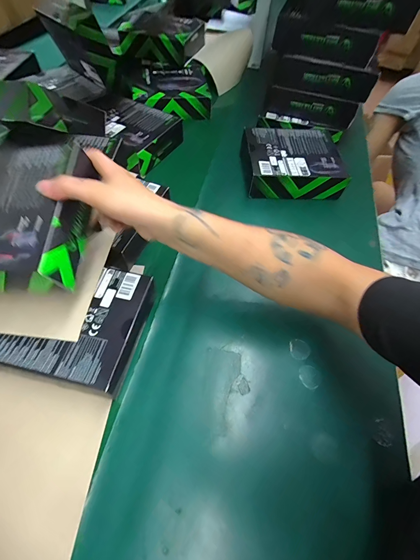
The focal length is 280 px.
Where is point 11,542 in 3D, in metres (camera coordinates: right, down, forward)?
(-0.190, 0.251, 0.271)

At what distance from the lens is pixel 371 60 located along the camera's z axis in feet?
1.681

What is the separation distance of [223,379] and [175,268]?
0.182 m

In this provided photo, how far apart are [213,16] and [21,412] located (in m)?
1.140

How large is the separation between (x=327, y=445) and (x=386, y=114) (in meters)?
0.780

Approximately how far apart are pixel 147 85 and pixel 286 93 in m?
0.318

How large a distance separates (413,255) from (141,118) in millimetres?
629

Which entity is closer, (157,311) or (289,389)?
(289,389)

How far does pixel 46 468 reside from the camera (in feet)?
1.050

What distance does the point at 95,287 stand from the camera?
0.380 metres

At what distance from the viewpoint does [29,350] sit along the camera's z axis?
331 millimetres

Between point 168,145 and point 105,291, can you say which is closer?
point 105,291

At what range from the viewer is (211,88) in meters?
0.749

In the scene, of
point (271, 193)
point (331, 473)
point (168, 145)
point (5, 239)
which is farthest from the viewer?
point (168, 145)

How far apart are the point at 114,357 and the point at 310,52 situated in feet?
2.116

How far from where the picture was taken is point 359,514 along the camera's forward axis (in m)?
0.295

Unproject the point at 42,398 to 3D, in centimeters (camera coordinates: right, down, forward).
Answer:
(-21.3, 15.2, 36.1)

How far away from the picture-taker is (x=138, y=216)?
0.304 meters

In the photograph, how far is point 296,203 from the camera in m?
0.585

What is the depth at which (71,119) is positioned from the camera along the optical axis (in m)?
0.466

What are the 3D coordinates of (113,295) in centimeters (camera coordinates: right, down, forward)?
(-12.7, 2.0, 37.5)

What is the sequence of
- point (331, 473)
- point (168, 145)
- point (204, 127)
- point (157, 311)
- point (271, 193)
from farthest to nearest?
point (204, 127) > point (168, 145) > point (271, 193) > point (157, 311) > point (331, 473)

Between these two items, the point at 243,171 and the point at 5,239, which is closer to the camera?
the point at 5,239
